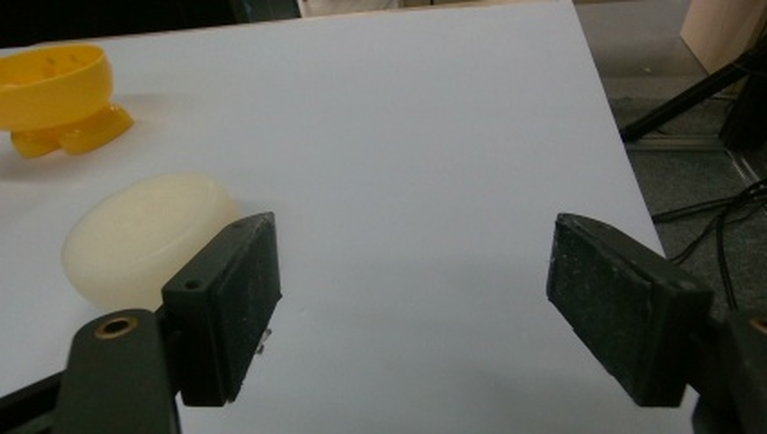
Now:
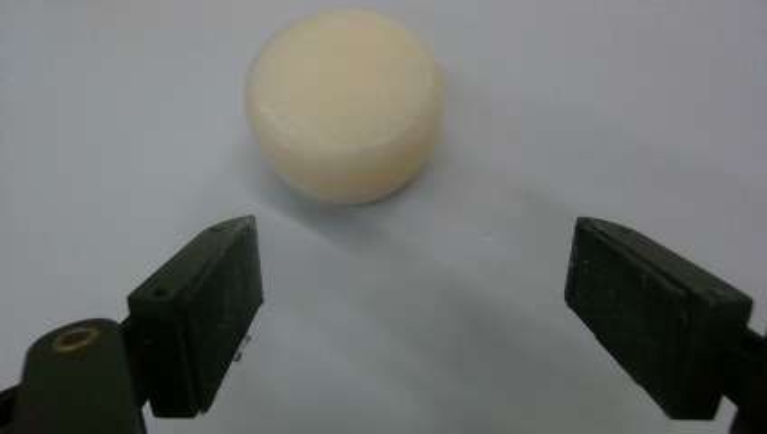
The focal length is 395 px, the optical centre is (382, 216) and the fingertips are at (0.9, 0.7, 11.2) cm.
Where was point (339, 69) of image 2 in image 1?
[139, 213]
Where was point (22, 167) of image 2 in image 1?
out of view
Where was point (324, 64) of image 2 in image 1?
[128, 212]
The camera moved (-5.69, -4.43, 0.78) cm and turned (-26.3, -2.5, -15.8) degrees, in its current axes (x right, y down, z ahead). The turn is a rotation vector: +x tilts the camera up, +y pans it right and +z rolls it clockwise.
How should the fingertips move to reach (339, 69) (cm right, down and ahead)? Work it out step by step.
Same point in image 1: (139, 213)
Lens distortion: small
With the camera's turn undone = (139, 213) rotated by (26.3, 2.5, 15.8) degrees = (164, -56)
Disparity in x = 164 - 339 = -175 px
Pixels from centre = 164 - 382 = -218 px
Depth = (focal length × move right - pixels from centre × move ahead) / disparity = (395 × (-5.69) - (-218) × 0.78) / (-175) = (-2247.55 - (-170.04)) / (-175) = -2077.51 / (-175) = 11.9 cm
Right of the camera = (x - centre x) × depth / focal length = (339 - 382) × 11.9 / 395 = -1.3 cm
Down from the camera = (y - centre y) × depth / focal length = (69 - 216) × 11.9 / 395 = -4.4 cm
Offset = (right, down, depth) - fingertips = (-1.3, -4.4, 11.9) - (0.9, 0.7, 11.2) = (-2.2, -5.1, 0.7) cm
If I closed now, would that point be between the fingertips? no
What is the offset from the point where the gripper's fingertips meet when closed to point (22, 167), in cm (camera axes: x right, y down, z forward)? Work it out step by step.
Same point in image 1: out of view, so can't triangulate
Depth ≈ 15.7 cm
Right of the camera ≈ -14.5 cm
Down from the camera ≈ -2.0 cm
Offset = (right, down, depth) - fingertips = (-14.5, -2.0, 15.7) - (0.9, 0.7, 11.2) = (-15.4, -2.7, 4.5) cm
If I closed now, would that point be between the fingertips? no
